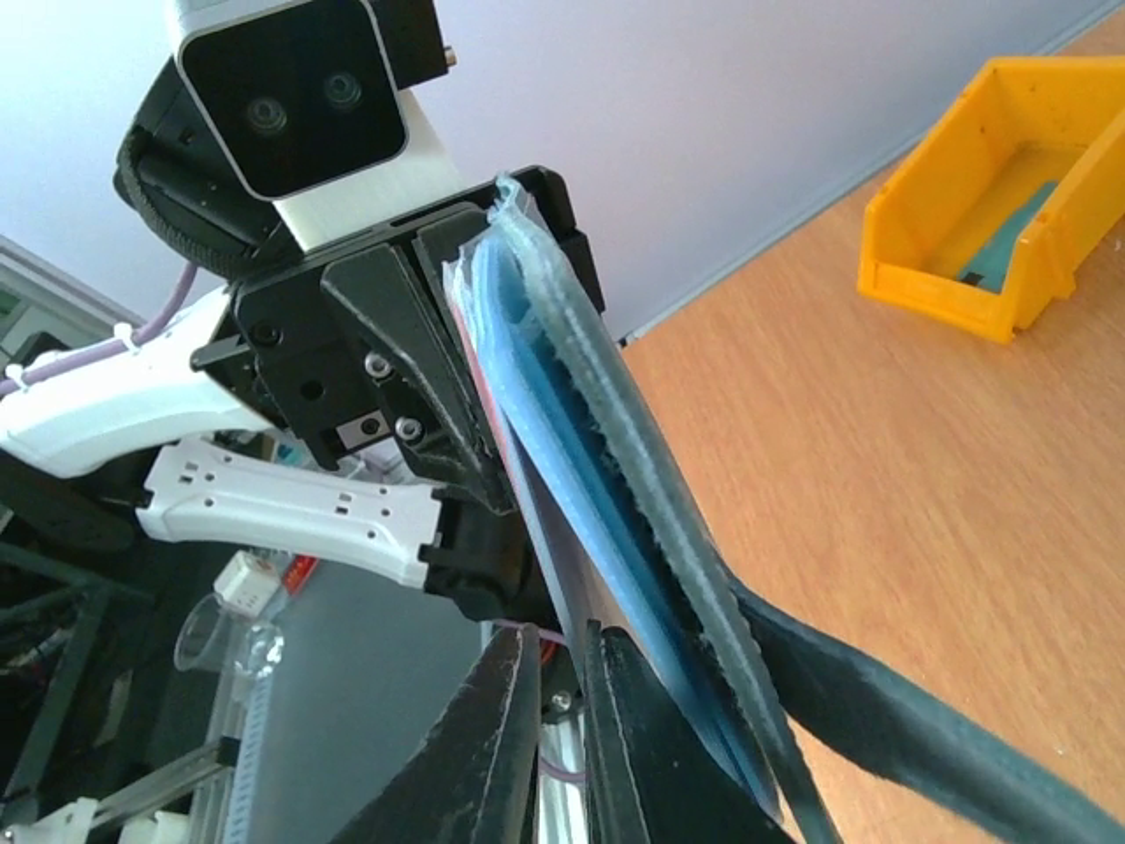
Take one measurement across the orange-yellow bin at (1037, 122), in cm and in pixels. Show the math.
Physical size: about 13.2 cm
Opposite edges: (933, 127), (1087, 252)
Size in the image = sqrt((1087 - 933)^2 + (252 - 127)^2) = 198 px
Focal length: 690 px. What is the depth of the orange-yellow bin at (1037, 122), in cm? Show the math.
Distance from the camera = focal length * physical size / size in the image = 690 * 13.2 / 198 = 46.0 cm
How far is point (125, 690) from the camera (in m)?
3.177
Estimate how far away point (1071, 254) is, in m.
0.428
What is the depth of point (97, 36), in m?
0.530
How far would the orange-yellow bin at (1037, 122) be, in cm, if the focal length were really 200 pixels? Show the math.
Distance from the camera = focal length * physical size / size in the image = 200 * 13.2 / 198 = 13.3 cm
